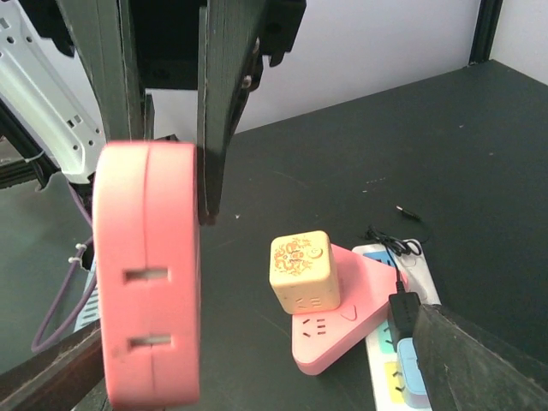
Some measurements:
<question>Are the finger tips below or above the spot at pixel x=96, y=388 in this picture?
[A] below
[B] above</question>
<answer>[B] above</answer>
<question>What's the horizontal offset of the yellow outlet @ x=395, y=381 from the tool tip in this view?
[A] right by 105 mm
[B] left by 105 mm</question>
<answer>[A] right by 105 mm</answer>
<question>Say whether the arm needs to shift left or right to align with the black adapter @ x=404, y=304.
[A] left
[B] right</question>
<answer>[B] right</answer>
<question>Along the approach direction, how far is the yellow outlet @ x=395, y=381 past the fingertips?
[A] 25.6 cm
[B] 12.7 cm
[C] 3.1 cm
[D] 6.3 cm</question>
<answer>[B] 12.7 cm</answer>
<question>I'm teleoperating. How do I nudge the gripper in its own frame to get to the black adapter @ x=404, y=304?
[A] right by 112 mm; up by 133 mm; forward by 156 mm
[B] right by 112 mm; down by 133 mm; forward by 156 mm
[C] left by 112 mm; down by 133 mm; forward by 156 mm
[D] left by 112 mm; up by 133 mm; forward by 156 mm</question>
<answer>[B] right by 112 mm; down by 133 mm; forward by 156 mm</answer>
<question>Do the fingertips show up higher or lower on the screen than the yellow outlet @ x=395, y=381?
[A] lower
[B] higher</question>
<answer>[B] higher</answer>
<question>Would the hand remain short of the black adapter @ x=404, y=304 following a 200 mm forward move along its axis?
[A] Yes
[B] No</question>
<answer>[B] No</answer>
